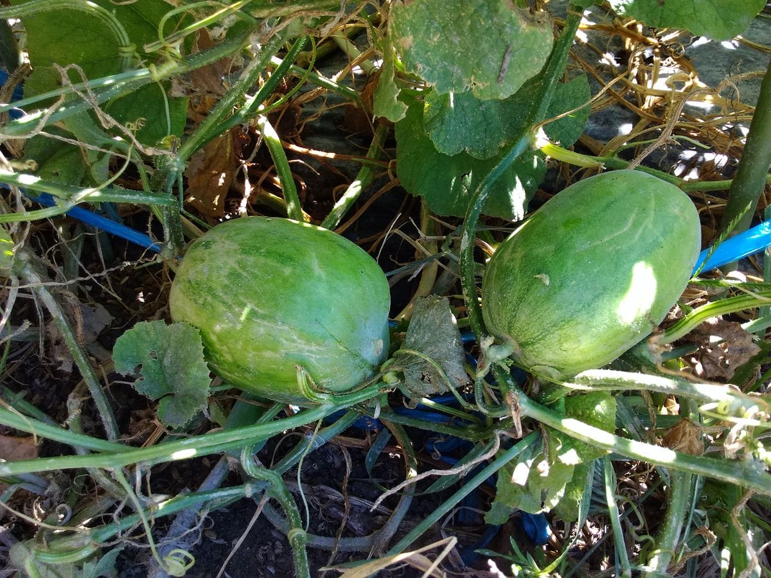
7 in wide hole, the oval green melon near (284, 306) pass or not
yep
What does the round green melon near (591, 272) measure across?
approx. 4.7 in
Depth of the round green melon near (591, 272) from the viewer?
approx. 25.4 in
